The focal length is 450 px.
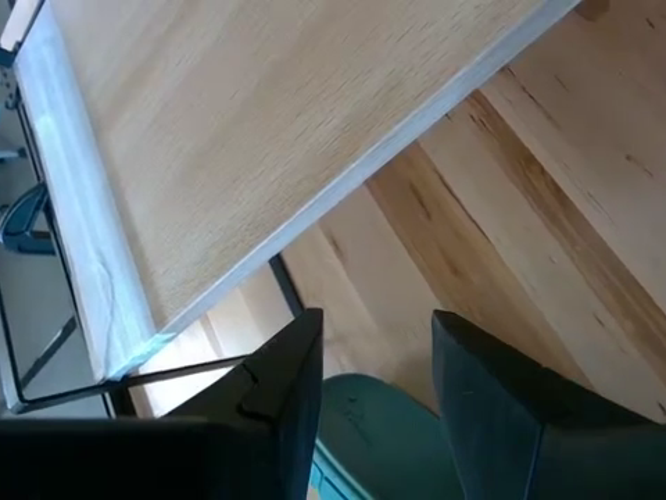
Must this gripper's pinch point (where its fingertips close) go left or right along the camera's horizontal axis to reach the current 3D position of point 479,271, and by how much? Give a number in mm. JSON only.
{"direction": "right", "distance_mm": 69}

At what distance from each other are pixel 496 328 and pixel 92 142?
0.736 ft

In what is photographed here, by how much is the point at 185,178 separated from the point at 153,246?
32 millimetres

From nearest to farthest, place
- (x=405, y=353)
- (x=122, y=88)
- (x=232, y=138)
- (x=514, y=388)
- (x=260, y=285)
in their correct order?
(x=514, y=388)
(x=232, y=138)
(x=122, y=88)
(x=405, y=353)
(x=260, y=285)

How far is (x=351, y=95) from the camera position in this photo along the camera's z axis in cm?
13.0

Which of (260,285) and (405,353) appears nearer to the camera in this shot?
(405,353)

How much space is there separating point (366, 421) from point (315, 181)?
6.29 inches

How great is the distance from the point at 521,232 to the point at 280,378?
20.1 cm

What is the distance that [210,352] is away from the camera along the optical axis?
1.249ft

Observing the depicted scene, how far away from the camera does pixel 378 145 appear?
0.409ft

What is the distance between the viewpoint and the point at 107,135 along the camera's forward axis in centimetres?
20.5

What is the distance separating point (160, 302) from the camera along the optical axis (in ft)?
0.582

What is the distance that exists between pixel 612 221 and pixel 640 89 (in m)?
0.063

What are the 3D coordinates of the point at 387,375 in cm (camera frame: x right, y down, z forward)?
(3.5, 7.9, 28.1)

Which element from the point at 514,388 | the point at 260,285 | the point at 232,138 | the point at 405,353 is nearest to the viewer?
the point at 514,388

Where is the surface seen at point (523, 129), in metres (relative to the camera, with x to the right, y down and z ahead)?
(0.103, -0.064, 0.239)

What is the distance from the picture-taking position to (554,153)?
22.9cm

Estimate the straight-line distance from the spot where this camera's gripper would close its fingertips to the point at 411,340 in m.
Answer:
0.171

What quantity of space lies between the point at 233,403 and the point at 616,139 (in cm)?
22.6

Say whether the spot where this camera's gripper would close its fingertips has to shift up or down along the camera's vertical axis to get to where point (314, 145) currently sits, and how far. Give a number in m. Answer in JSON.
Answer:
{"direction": "up", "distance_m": 0.052}

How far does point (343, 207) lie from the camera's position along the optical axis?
1.003 ft

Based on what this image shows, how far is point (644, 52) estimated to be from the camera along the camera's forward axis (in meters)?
0.208

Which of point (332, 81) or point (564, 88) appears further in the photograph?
point (564, 88)

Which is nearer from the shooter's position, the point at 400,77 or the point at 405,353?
the point at 400,77

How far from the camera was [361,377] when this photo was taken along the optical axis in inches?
10.84

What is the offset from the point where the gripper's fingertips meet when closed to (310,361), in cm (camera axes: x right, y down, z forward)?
(-1.7, 0.0, -2.7)

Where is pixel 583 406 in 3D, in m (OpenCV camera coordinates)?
(0.035, 0.022, 0.061)
